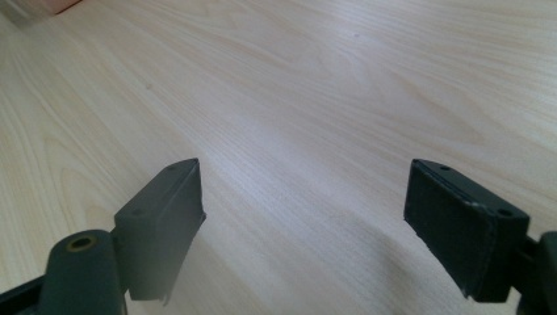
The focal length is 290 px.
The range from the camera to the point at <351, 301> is 0.12 metres.
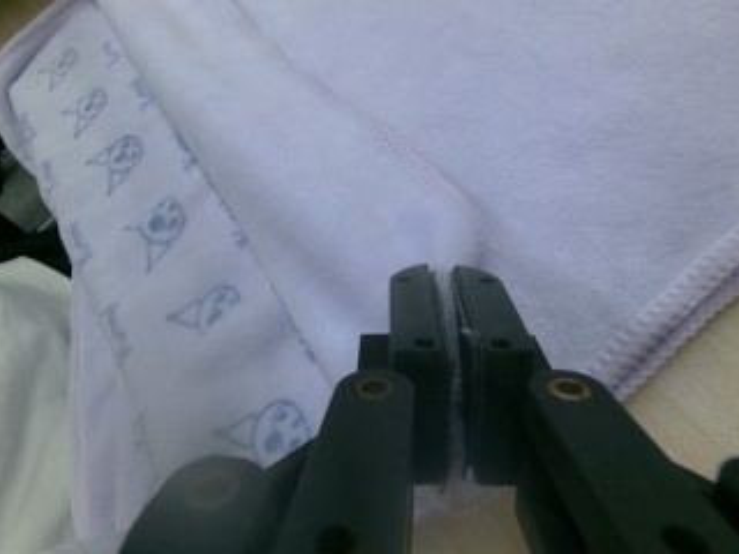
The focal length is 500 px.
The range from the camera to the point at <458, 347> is 0.09 metres.
